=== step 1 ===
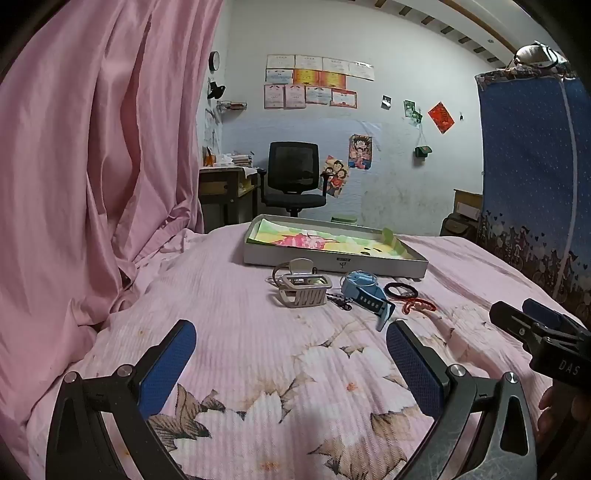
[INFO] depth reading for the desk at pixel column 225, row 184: 1.039 m
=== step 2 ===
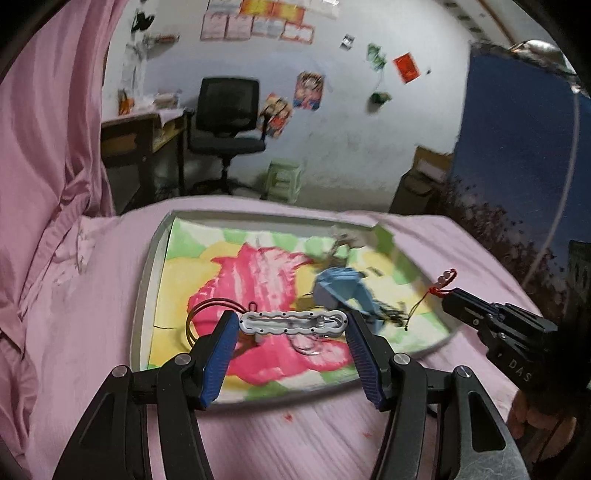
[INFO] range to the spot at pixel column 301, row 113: 1.710 m
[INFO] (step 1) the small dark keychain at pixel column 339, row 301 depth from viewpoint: 0.283 m
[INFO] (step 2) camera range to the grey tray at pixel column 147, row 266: 0.186 m
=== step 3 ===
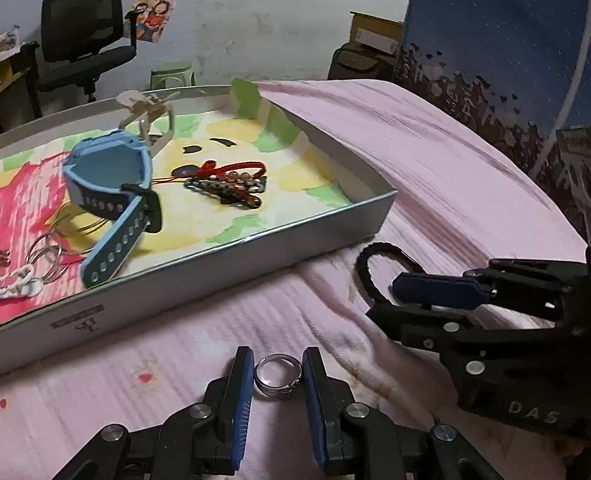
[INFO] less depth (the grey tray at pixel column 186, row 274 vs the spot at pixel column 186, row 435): the spot at pixel column 186, row 435
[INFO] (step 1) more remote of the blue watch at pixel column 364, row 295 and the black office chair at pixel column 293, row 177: the black office chair
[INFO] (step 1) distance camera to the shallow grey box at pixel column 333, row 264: 0.367 m
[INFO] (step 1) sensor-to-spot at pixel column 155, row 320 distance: 0.195 m
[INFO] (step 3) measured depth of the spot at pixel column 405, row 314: 0.125 m
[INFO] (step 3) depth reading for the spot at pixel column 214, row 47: 1.637 m
